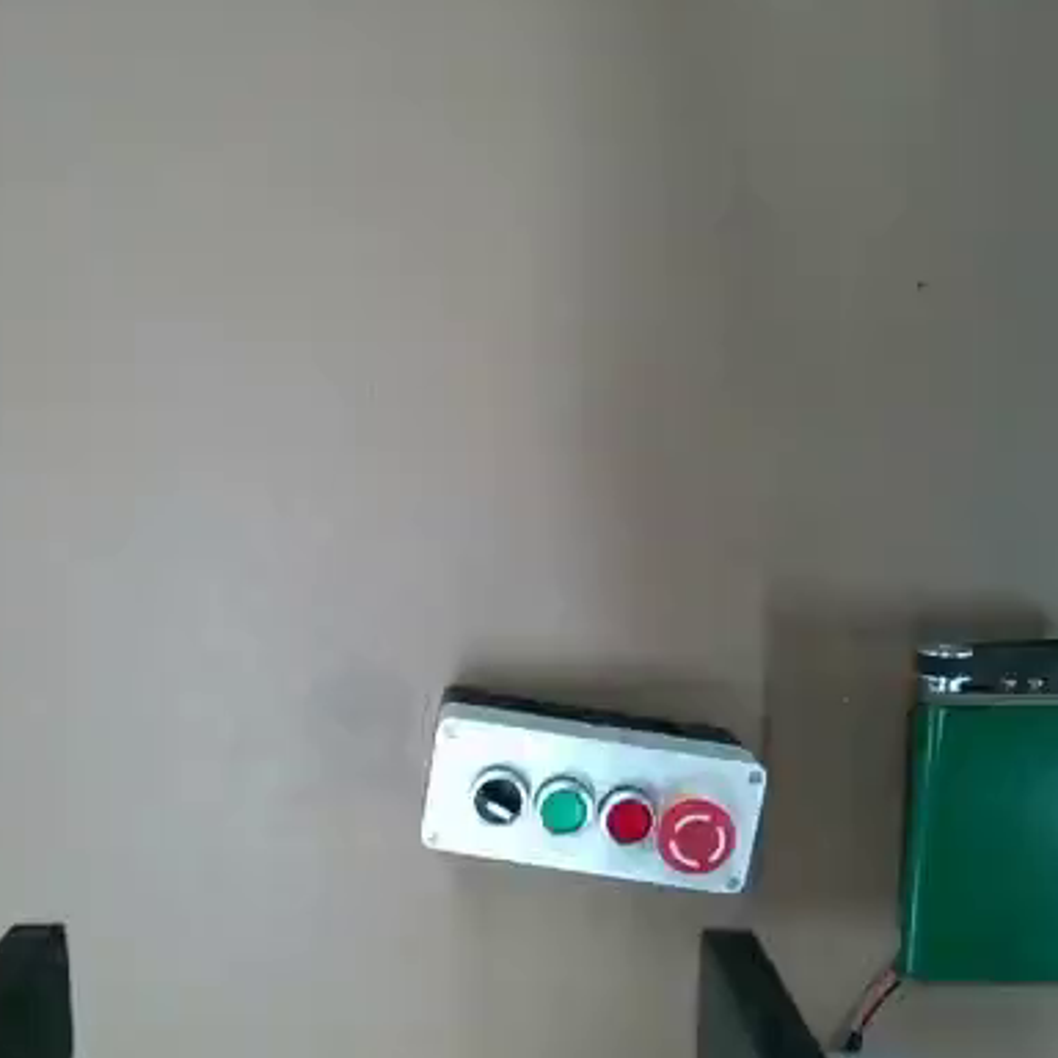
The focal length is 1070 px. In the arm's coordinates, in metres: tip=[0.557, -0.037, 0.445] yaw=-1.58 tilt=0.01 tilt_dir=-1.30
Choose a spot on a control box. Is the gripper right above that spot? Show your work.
Control box: at (590, 805)
Spot straight below the gripper: (439, 591)
Error right in the image ~ 0.077 m
Error up in the image ~ -0.102 m
Image right, in the arm's axes = (cos(yaw), sin(yaw)) = (cos(-1.58), sin(-1.58)) = (-0.009, -1.000)
Image up, in the arm's axes = (-sin(yaw), cos(yaw)) = (1.000, -0.009)
Move = error right * image right + error up * image up = 0.077 * (-0.009, -1.000) + (-0.102) * (1.000, -0.009) = (-0.103, -0.076) m
Target = tip + move = (0.557, -0.037) + (-0.103, -0.076) = (0.454, -0.113) m
Length of the move = sqrt((-0.103)**2 + (-0.076)**2) = 0.128 m
Lined up (within 0.02 m)? 0.128 >= 0.02, so no
